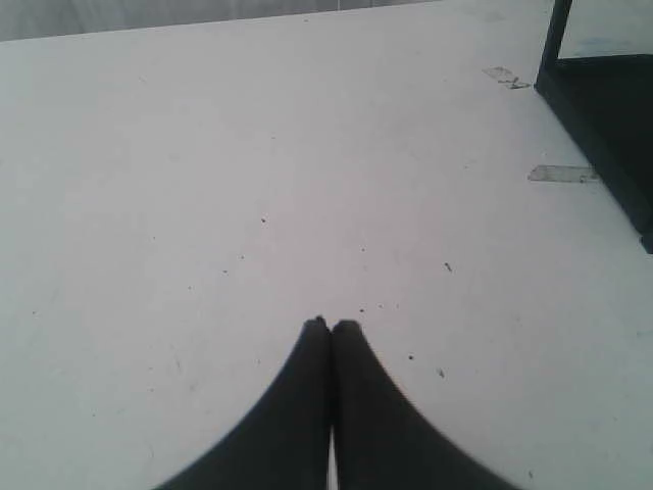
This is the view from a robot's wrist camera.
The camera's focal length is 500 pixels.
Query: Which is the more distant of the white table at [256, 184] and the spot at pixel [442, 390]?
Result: white table at [256, 184]
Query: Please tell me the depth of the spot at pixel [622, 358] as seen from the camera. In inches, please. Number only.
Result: 11.0
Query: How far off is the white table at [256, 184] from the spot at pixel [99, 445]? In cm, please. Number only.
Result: 23.0
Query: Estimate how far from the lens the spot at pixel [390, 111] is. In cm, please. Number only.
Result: 50.7
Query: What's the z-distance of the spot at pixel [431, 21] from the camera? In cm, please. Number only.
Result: 66.7
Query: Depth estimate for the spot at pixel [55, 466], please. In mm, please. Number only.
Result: 250
